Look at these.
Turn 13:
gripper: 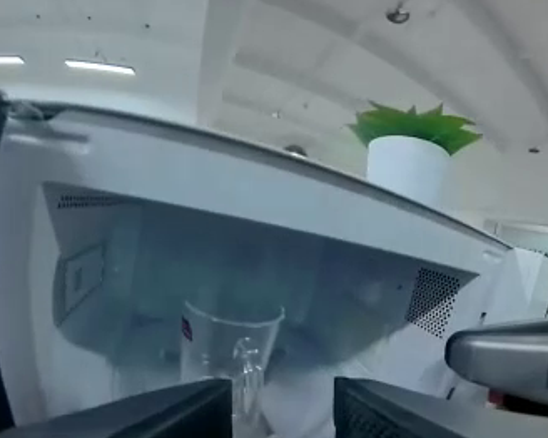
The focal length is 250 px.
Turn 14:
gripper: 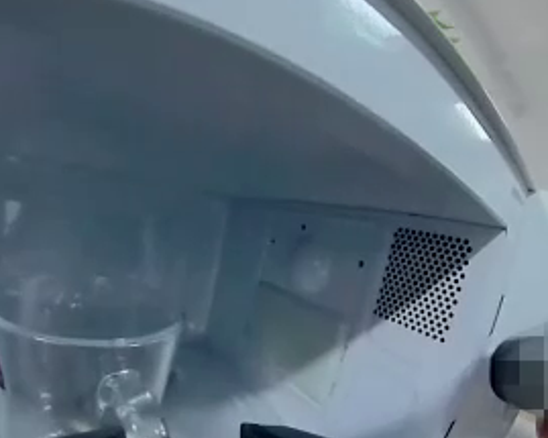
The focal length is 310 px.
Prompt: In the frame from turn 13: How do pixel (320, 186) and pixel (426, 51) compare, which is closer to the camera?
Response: Pixel (320, 186) is nearer the lens.

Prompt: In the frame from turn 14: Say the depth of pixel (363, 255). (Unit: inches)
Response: Maybe 8.6 inches.

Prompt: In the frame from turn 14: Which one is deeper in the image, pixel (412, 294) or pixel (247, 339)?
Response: Pixel (247, 339) is further.

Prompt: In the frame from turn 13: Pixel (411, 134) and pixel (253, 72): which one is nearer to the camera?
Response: Pixel (411, 134) is nearer.

